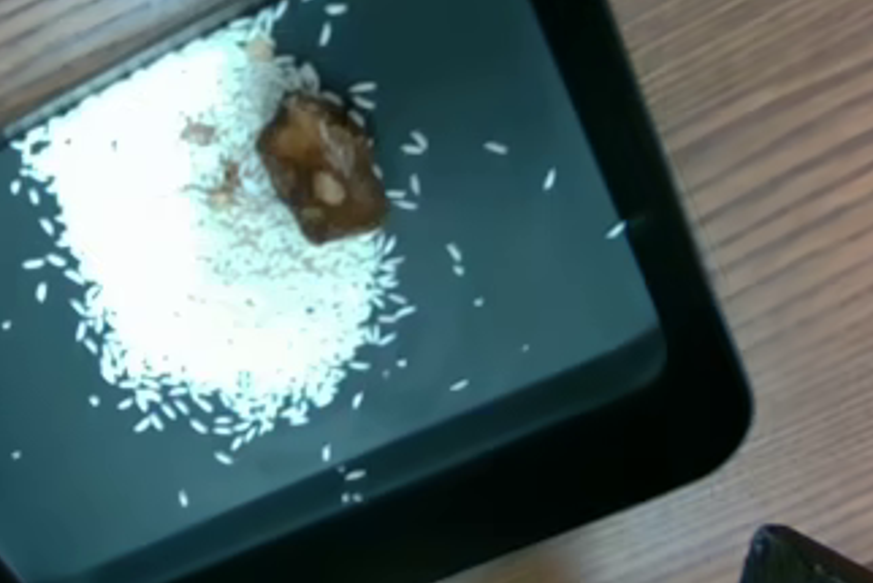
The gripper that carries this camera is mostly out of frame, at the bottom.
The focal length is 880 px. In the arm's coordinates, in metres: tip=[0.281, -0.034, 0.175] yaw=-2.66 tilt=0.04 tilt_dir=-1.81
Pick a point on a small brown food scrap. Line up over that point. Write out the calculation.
Small brown food scrap: pixel (315, 147)
Spot straight below the gripper: (301, 149)
Gap right in the picture: about 0.004 m
Gap up in the picture: about 0.000 m
Picture right, in the arm's axes = (cos(yaw), sin(yaw)) = (cos(-2.66), sin(-2.66)) = (-0.886, -0.463)
Picture up, in the arm's axes = (-sin(yaw), cos(yaw)) = (0.463, -0.886)
Move = gap right * picture right + gap up * picture up = 0.004 * (-0.886, -0.463) + 0.000 * (0.463, -0.886) = (-0.004, -0.002) m
Target = tip + move = (0.281, -0.034) + (-0.004, -0.002) = (0.277, -0.036) m
Length of the move = sqrt((-0.004)^2 + (-0.002)^2) = 0.004 m
Lined up before the move (within 0.02 m)? 0.004 < 0.02, so yes
